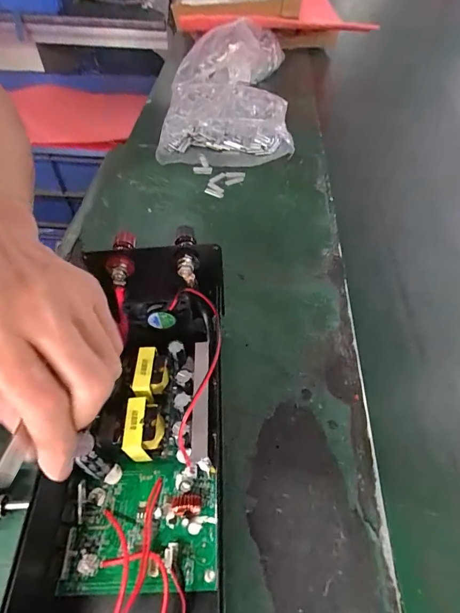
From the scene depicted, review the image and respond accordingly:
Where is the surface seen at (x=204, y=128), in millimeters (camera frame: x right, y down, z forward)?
(-34, -231, 475)

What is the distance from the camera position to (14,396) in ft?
0.507

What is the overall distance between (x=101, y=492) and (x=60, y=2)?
38.48 inches

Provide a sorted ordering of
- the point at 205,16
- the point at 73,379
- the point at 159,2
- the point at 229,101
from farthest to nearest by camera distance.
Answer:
the point at 159,2 → the point at 205,16 → the point at 229,101 → the point at 73,379

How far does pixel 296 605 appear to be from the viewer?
213mm

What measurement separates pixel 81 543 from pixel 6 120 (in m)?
0.311

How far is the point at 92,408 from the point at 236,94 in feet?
1.604

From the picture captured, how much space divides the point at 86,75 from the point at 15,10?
0.178 metres

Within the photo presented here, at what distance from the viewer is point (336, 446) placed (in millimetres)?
269

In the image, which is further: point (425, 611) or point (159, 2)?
point (159, 2)

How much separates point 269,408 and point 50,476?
16.2 centimetres

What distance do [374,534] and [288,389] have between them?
0.110 meters

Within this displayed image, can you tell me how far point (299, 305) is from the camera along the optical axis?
0.346m

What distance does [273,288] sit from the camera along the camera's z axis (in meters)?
0.360

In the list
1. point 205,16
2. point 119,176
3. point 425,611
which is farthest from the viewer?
point 205,16

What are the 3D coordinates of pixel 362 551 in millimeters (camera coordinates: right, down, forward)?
(82, 153, 228)

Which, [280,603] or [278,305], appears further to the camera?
[278,305]

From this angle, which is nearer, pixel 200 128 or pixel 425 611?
pixel 425 611

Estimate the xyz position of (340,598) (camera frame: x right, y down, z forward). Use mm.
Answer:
(65, 171, 215)

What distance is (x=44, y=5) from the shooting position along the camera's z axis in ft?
2.457

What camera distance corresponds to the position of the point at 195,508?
22.0cm

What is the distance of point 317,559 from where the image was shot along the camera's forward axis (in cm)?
22.6

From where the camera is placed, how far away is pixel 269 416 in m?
0.283
